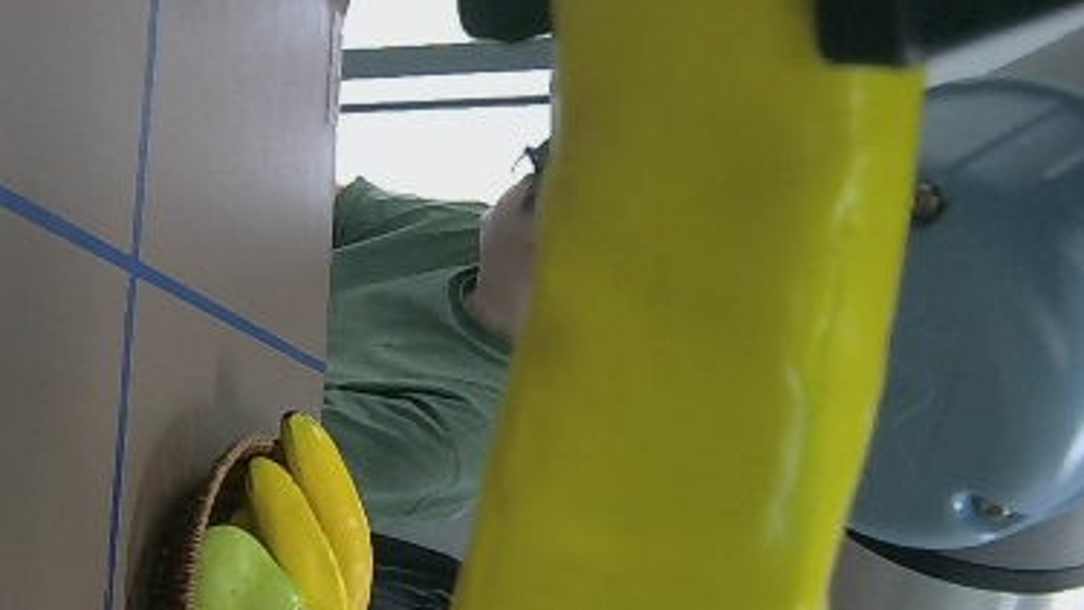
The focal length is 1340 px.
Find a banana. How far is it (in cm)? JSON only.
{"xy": [316, 458], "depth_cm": 92.8}
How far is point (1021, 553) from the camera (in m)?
0.288
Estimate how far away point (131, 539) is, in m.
0.813
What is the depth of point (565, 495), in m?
0.140
